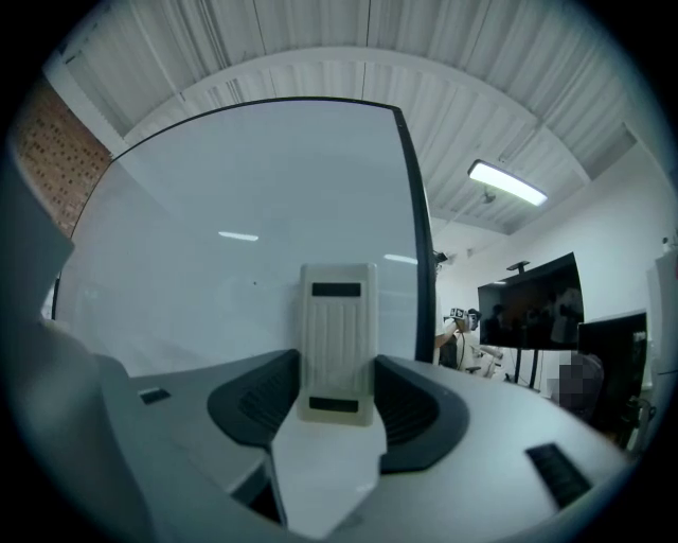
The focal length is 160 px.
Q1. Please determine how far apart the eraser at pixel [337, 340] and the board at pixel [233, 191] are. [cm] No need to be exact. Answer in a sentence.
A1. In the real scene, the eraser at pixel [337, 340] and the board at pixel [233, 191] are separated by 20 centimeters, point to point.

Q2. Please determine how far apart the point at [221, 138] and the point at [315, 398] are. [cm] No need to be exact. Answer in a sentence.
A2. In the real scene, the point at [221, 138] and the point at [315, 398] are separated by 38 centimeters, point to point.

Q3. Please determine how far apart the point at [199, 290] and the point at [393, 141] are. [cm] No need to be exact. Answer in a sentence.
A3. In the real scene, the point at [199, 290] and the point at [393, 141] are separated by 32 centimeters, point to point.

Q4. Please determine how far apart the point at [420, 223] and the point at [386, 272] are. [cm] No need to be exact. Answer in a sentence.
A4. In the real scene, the point at [420, 223] and the point at [386, 272] are separated by 7 centimeters, point to point.

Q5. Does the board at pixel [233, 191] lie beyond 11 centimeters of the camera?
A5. Yes.

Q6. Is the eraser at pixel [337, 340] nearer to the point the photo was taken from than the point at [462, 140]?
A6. Yes.

